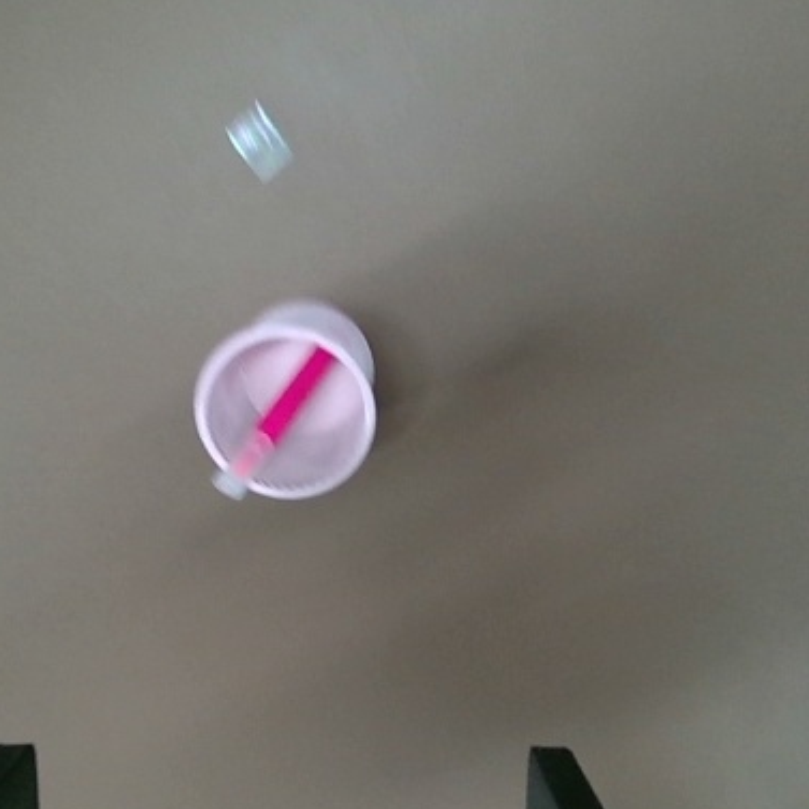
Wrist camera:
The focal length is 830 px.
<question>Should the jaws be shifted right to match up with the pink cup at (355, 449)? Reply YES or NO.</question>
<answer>YES</answer>
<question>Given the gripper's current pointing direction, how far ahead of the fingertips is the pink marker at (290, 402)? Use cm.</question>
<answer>Still 29.5 cm.</answer>
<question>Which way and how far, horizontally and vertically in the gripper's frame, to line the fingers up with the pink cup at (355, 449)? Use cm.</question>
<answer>It's 1.8 cm to the right and 3.8 cm up.</answer>
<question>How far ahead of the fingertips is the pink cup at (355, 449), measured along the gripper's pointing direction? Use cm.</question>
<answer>28.9 cm from the fingertips.</answer>
